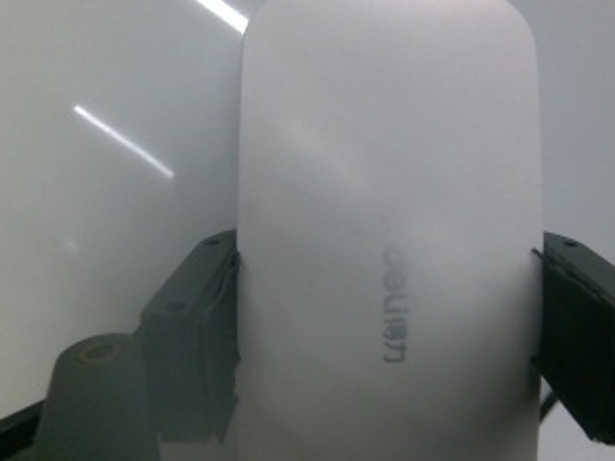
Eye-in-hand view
camera-nearest of the spot at pixel column 599, row 397 and the spot at pixel column 338, row 40 = The spot at pixel column 599, row 397
sensor-to-spot at pixel column 378, row 91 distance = 8.9 cm
the spot at pixel column 166, row 252 range from camera = 12.3 cm
camera range to the spot at pixel column 525, row 68 = 8.8 cm
the spot at pixel column 435, row 231 depth value = 8.6 cm
the spot at pixel column 204, row 214 camera distance = 12.4 cm
